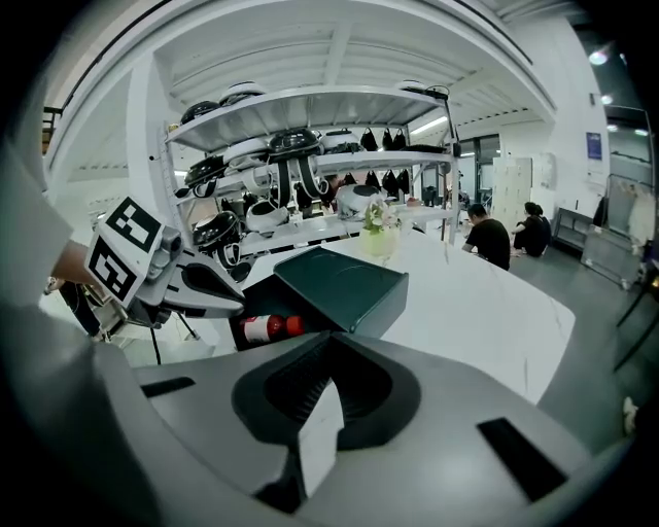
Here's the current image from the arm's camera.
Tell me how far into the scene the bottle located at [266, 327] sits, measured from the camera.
22.2 cm

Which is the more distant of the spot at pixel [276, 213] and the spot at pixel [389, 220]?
The spot at pixel [276, 213]

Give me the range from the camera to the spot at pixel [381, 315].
20.5 cm

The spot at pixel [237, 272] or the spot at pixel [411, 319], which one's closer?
The spot at pixel [411, 319]

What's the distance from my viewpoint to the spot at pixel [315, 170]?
77.5 cm

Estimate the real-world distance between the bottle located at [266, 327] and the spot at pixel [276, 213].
92.0 cm

